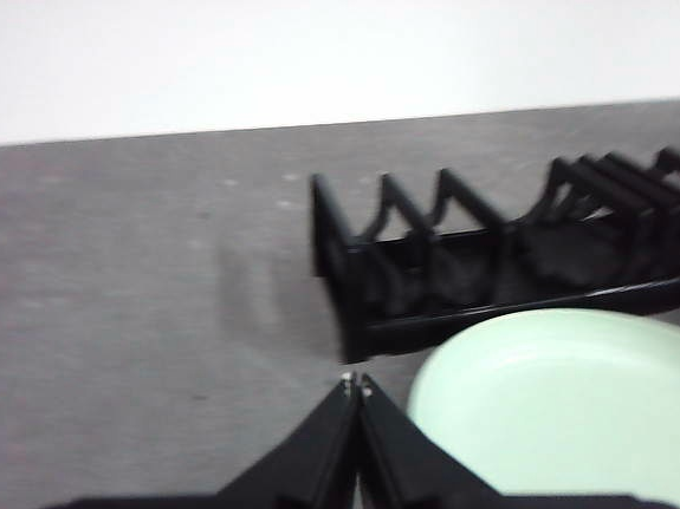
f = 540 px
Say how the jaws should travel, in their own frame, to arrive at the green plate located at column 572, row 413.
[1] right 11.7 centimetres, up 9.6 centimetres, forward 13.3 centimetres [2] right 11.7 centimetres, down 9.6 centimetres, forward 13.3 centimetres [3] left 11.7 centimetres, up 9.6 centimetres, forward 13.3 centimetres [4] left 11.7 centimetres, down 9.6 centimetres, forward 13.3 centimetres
2
